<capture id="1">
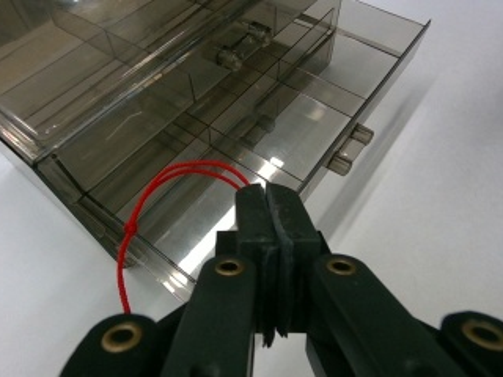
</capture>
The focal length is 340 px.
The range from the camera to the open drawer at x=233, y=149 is 241 millimetres.
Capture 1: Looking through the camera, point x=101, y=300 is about 195 millimetres away.
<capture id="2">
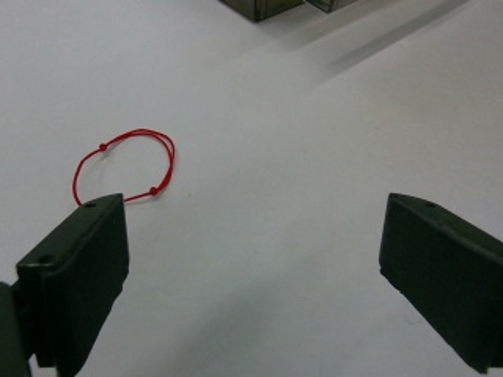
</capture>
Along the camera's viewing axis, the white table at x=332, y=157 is 198 millimetres out.
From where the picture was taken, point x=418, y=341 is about 141 millimetres away.
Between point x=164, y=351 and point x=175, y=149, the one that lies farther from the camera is point x=175, y=149.
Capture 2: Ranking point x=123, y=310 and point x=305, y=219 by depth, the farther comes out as point x=305, y=219.
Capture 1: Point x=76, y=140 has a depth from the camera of 128 millimetres.
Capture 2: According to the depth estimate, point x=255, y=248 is 162 millimetres from the camera.
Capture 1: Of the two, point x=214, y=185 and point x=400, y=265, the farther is point x=214, y=185.
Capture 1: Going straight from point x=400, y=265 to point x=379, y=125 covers 114 millimetres.
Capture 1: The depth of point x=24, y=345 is 182 millimetres.
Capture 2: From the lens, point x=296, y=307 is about 147 millimetres away.
